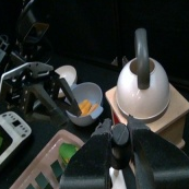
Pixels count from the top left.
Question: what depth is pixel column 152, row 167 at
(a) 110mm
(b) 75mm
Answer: (b)

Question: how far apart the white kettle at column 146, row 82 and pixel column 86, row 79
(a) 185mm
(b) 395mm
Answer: (b)

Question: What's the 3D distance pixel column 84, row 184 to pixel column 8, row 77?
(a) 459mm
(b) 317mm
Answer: (b)

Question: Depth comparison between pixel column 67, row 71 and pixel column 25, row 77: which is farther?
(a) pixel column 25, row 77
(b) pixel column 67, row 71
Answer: (b)

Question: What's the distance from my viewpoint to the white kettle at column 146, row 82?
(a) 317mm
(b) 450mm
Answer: (a)

